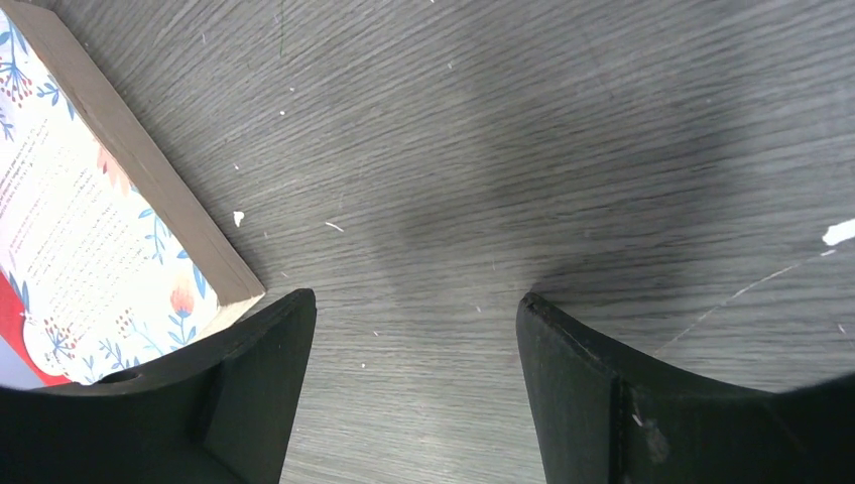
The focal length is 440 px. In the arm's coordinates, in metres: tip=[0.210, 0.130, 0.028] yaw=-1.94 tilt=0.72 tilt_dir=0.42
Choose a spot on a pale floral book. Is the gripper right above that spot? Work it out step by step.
Pale floral book: pixel (129, 281)
Where the gripper would land: (441, 278)
Offset right in the picture ~ -0.157 m
Offset up in the picture ~ -0.026 m
Picture right, in the arm's axes = (cos(yaw), sin(yaw)) = (cos(-1.94), sin(-1.94)) = (-0.361, -0.933)
Picture up, in the arm's axes = (-sin(yaw), cos(yaw)) = (0.933, -0.361)
Move = offset right * picture right + offset up * picture up = -0.157 * (-0.361, -0.933) + (-0.026) * (0.933, -0.361) = (0.032, 0.156) m
Target = tip + move = (0.210, 0.130) + (0.032, 0.156) = (0.242, 0.286) m
Distance to move = sqrt(0.032**2 + 0.156**2) = 0.159 m
Lined up (within 0.02 m)? 0.159 >= 0.02, so no
